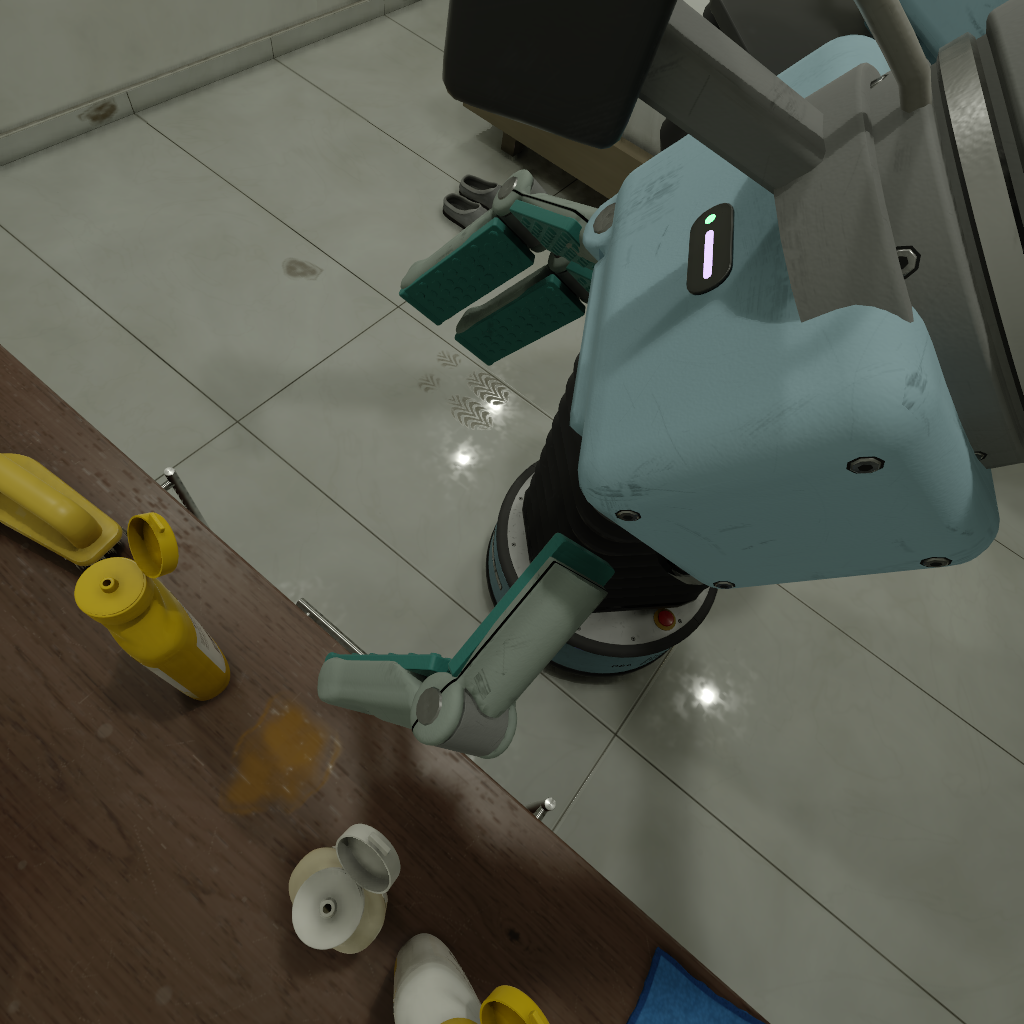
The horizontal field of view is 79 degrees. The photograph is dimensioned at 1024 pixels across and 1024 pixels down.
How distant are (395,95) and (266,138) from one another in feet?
1.850

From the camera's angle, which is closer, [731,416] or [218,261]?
[731,416]

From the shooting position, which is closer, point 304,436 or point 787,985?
point 787,985

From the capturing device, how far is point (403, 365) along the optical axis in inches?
69.74

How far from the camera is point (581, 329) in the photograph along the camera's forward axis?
1954 millimetres

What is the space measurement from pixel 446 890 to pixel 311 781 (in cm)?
14.5

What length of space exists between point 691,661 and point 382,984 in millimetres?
1150

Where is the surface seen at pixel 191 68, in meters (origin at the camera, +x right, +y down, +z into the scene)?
(-1.116, -1.544, 2.144)

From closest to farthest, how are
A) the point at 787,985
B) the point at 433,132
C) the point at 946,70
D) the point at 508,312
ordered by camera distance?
the point at 946,70 → the point at 508,312 → the point at 787,985 → the point at 433,132

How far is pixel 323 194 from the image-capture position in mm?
2053

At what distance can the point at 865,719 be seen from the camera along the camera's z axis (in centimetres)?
149.5

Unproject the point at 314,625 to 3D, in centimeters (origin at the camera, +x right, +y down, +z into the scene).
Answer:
(-19.0, 10.9, 59.2)

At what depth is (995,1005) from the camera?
4.105 ft

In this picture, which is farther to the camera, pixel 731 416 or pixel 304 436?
pixel 304 436

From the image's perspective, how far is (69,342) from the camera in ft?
5.336

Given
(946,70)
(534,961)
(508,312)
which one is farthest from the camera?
(534,961)

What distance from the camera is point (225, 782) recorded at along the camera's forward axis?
0.519 meters

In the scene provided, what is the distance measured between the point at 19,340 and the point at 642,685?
1811 millimetres

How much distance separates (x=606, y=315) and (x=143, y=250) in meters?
2.154

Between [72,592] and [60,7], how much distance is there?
6.984 ft

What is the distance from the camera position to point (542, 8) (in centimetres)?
6.6

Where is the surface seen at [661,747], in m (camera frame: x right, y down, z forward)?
(0.336, 0.529, 1.384)

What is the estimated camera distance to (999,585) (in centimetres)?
175.0
